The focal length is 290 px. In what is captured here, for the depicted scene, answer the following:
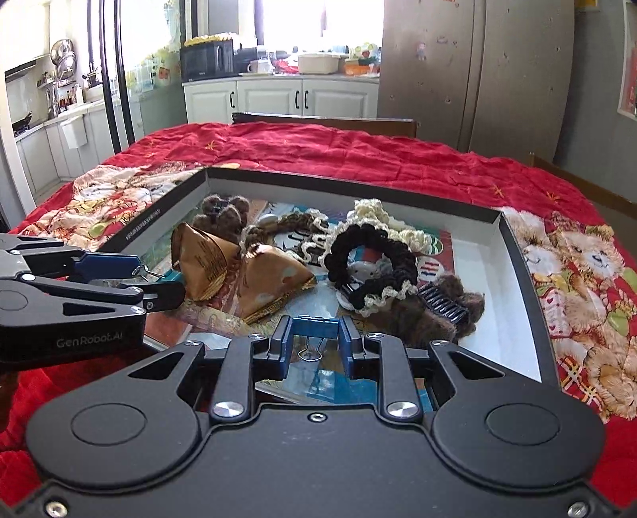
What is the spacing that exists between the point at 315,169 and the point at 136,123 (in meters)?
1.87

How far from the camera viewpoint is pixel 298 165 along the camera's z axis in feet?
1.31

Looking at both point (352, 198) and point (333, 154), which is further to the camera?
point (333, 154)

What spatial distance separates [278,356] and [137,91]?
2.14 metres

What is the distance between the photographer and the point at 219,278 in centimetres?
20.3

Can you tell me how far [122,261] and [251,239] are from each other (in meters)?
0.10

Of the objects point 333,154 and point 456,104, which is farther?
point 456,104

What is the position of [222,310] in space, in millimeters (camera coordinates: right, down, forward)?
(-63, 40, 191)

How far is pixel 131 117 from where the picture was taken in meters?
1.52

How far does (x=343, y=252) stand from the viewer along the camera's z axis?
19.8 cm

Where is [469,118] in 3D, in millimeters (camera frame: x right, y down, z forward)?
(672, -581, 1086)

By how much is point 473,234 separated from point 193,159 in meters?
0.41

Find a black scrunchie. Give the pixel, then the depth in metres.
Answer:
(370, 263), 0.204 metres

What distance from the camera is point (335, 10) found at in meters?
1.55

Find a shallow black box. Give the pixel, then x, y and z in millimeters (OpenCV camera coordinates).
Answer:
(518, 255), at (158, 4, 193)

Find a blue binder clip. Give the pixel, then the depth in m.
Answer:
(315, 329), 0.130 m

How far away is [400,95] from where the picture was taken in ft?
3.71

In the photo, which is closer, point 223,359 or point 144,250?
point 223,359

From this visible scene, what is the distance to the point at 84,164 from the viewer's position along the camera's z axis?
215.7cm

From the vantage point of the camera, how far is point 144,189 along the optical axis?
359mm
